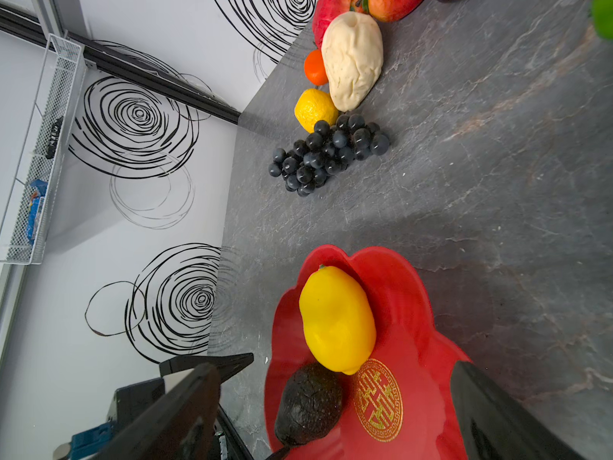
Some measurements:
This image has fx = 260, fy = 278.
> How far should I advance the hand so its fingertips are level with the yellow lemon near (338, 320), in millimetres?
The yellow lemon near (338, 320) is 88mm ahead.
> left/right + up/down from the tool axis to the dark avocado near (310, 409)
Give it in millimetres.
Slide 23mm to the left and 152mm down.
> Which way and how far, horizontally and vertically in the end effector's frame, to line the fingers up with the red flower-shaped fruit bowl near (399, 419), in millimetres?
Go 52mm to the right and 134mm down.
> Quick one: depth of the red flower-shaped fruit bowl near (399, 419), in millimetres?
The depth is 209mm.
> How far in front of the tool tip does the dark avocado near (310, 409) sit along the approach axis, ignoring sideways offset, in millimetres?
Roughly 77mm ahead of the tips.
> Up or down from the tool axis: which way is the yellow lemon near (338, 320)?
Go down.
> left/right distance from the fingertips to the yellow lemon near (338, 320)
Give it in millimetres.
Should be 2mm to the right.
